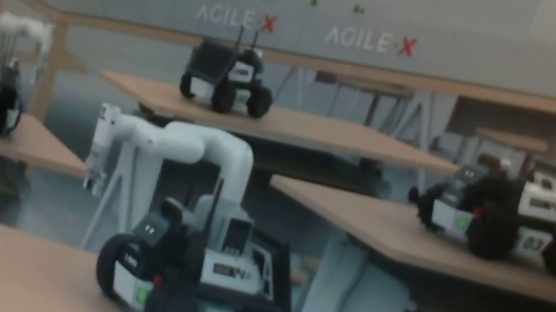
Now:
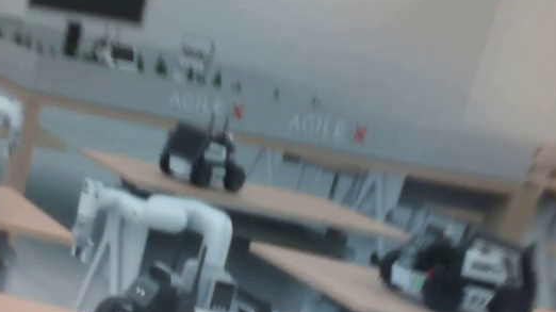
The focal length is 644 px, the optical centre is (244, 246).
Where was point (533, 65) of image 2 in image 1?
out of view
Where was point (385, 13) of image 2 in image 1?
out of view
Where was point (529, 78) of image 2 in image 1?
out of view
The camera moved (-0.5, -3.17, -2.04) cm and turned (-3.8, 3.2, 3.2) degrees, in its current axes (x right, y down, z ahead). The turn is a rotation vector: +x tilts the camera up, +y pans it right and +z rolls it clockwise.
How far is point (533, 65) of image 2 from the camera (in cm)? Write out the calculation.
Same point in image 1: out of view, so can't triangulate
Depth ≈ 14.5 cm
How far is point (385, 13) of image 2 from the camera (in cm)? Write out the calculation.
Same point in image 1: out of view, so can't triangulate
Depth ≈ 15.9 cm
